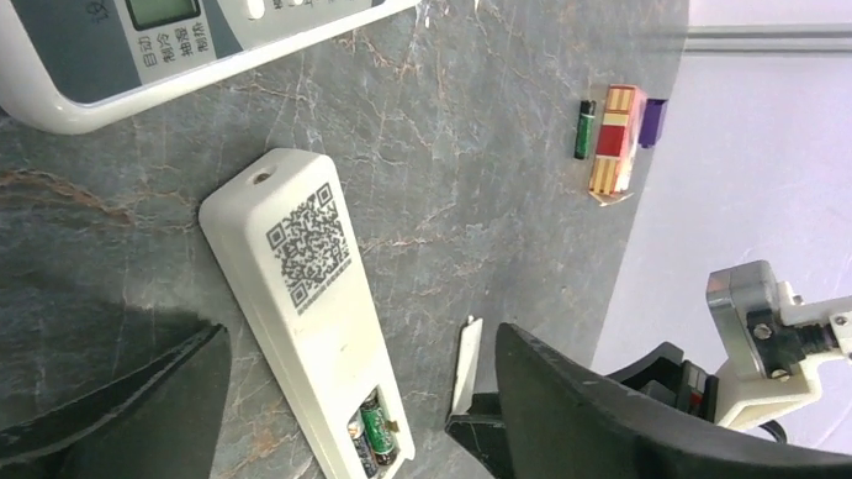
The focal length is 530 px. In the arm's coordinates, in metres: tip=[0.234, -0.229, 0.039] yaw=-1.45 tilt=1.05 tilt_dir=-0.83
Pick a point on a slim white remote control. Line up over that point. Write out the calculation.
Slim white remote control: at (311, 301)
Going straight down, the gripper lands at: (323, 327)
Gap right in the picture ~ -0.006 m
Gap up in the picture ~ 0.011 m
Picture right, in the arm's axes = (cos(yaw), sin(yaw)) = (cos(-1.45), sin(-1.45)) = (0.121, -0.993)
Picture up, in the arm's axes = (-sin(yaw), cos(yaw)) = (0.993, 0.121)
Move = gap right * picture right + gap up * picture up = -0.006 * (0.121, -0.993) + 0.011 * (0.993, 0.121) = (0.010, 0.007) m
New position = tip + move = (0.234, -0.229) + (0.010, 0.007) = (0.244, -0.222) m
Distance to move = sqrt(0.010**2 + 0.007**2) = 0.012 m
Lined up before moving (within 0.02 m)? 0.012 < 0.02, so yes
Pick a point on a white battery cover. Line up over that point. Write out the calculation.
White battery cover: at (465, 362)
Going straight down, the gripper lands at: (323, 327)
Gap right in the picture ~ 0.149 m
Gap up in the picture ~ -0.089 m
Picture right, in the arm's axes = (cos(yaw), sin(yaw)) = (cos(-1.45), sin(-1.45)) = (0.121, -0.993)
Picture up, in the arm's axes = (-sin(yaw), cos(yaw)) = (0.993, 0.121)
Move = gap right * picture right + gap up * picture up = 0.149 * (0.121, -0.993) + (-0.089) * (0.993, 0.121) = (-0.070, -0.159) m
New position = tip + move = (0.234, -0.229) + (-0.070, -0.159) = (0.164, -0.388) m
Distance to move = sqrt((-0.070)**2 + (-0.159)**2) = 0.174 m
Lined up before moving (within 0.02 m)? 0.174 >= 0.02, so no
